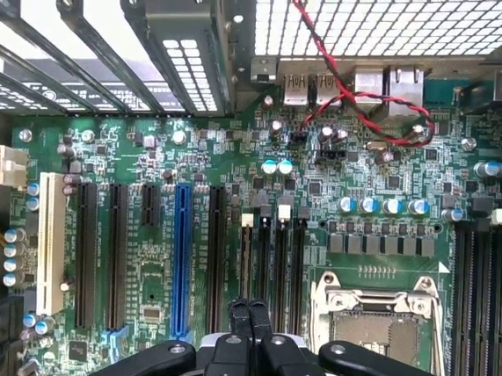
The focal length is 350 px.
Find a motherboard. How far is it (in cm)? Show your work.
Position in the image: (149, 221)
Edge pixels: (9, 246), (454, 228)
Apparent size = sqrt((454 - 9)^2 + (246 - 228)^2) = 445 px
Real size: about 26.9 cm
Distance = focal length * real size / apparent size = 350 * 26.9 / 445 = 21.2 cm
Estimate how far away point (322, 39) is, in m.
0.152
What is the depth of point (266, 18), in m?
0.139
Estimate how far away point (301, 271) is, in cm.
20.3
